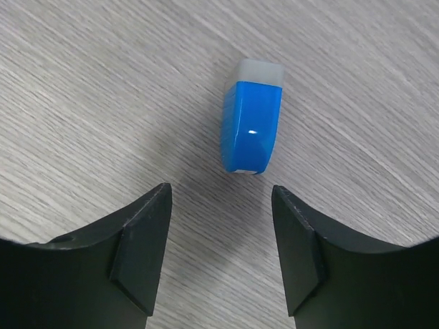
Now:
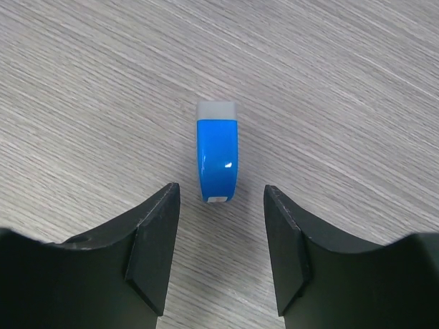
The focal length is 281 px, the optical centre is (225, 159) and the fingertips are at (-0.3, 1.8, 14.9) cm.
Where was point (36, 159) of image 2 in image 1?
[42, 96]
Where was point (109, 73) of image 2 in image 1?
[132, 3]
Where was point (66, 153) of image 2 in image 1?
[77, 94]
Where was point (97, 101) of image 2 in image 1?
[116, 36]
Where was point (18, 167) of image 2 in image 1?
[21, 102]
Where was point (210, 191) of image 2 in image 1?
[241, 162]
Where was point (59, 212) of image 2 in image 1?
[66, 158]
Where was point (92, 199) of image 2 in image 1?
[104, 150]
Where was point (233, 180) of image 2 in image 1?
[266, 155]
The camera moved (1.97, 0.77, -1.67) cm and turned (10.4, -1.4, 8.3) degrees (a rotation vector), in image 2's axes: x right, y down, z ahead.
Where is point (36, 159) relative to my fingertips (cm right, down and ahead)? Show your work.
In image 1: (42, 96)
Lens distortion: small
Corrected for the turn = (42, 96) rotated by (-10.4, 1.4, -8.3) degrees = (51, 174)
Disparity in x = 51 - 36 = 15 px
Pixels from centre = 51 - 225 = -174 px
Depth = (focal length * move right - pixels from centre * move ahead) / disparity = (281 * 1.97 - (-174) * (-1.67)) / 15 = (553.57 - 290.58) / 15 = 262.99 / 15 = 17.5 cm
Right of the camera ≈ -12.0 cm
Down from the camera ≈ 0.0 cm
From the fingertips = (right, down, depth) - fingertips = (-12.0, 0.0, 17.5) - (-0.3, 1.8, 14.9) = (-11.7, -1.8, 2.6) cm
Would the fingertips close on that exact spot? no
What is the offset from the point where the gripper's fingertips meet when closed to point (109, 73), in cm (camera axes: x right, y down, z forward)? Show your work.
In image 1: (132, 3)
Lens distortion: small
Corrected for the turn = (132, 3) rotated by (-10.4, 1.4, -8.3) degrees = (130, 78)
Disparity in x = 130 - 109 = 21 px
Pixels from centre = 130 - 225 = -95 px
Depth = (focal length * move right - pixels from centre * move ahead) / disparity = (281 * 1.97 - (-95) * (-1.67)) / 21 = (553.57 - 158.65) / 21 = 394.92 / 21 = 18.8 cm
Right of the camera = (x - centre x) * depth / focal length = (109 - 225) * 18.8 / 281 = -7.8 cm
Down from the camera = (y - centre y) * depth / focal length = (73 - 159) * 18.8 / 281 = -5.8 cm
From the fingertips = (right, down, depth) - fingertips = (-7.8, -5.8, 18.8) - (-0.3, 1.8, 14.9) = (-7.5, -7.6, 3.9) cm
Would the fingertips close on that exact spot? no
